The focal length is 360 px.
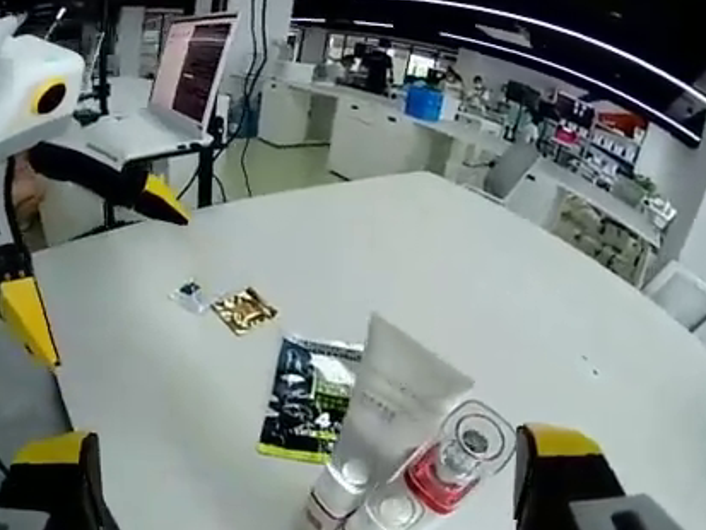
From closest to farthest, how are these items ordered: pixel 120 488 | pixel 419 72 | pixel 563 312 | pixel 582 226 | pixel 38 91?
pixel 38 91 → pixel 120 488 → pixel 563 312 → pixel 582 226 → pixel 419 72

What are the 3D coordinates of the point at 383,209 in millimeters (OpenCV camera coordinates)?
(71, -126, 813)

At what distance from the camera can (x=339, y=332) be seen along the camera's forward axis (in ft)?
1.428

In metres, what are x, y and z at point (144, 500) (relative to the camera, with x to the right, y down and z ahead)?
(-0.159, 0.188, 0.204)

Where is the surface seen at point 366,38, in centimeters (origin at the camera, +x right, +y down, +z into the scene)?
(33.7, -374.8, 513.4)

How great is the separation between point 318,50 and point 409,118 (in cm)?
360.9

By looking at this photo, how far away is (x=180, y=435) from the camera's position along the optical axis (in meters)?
0.267

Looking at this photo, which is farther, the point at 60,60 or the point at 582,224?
the point at 582,224

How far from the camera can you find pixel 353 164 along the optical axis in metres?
3.183

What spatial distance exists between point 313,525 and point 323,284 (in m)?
0.354

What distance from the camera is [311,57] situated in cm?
521.0

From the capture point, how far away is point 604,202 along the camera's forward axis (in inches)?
80.66

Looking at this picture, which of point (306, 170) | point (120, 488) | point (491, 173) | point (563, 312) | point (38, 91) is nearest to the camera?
point (38, 91)

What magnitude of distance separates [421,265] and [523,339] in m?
0.219

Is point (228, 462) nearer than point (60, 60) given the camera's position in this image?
No

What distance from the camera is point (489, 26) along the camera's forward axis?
4468 millimetres

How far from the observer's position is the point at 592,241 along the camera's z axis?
3.559m

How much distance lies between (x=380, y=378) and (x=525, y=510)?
0.377 feet

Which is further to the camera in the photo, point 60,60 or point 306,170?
point 306,170

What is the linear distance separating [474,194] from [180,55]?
93.5cm

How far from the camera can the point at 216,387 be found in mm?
324

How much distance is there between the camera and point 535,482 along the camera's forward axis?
0.235 feet

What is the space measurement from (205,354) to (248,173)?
9.349ft
